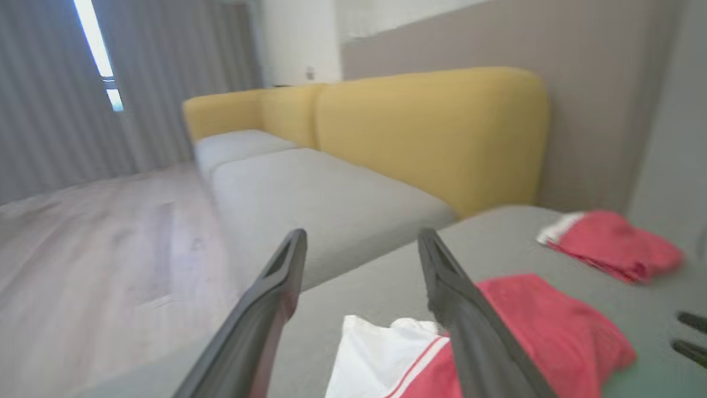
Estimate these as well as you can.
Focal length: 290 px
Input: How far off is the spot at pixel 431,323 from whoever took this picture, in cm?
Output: Depth: 32.5 cm.
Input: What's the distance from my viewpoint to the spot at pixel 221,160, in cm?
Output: Estimated at 162.3 cm.
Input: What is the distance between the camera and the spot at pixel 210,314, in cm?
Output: Roughly 95.0 cm from the viewpoint.
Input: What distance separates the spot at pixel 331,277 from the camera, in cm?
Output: Looks like 60.5 cm.
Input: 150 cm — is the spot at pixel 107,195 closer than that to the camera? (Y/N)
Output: N
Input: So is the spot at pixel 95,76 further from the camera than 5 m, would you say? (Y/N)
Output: N
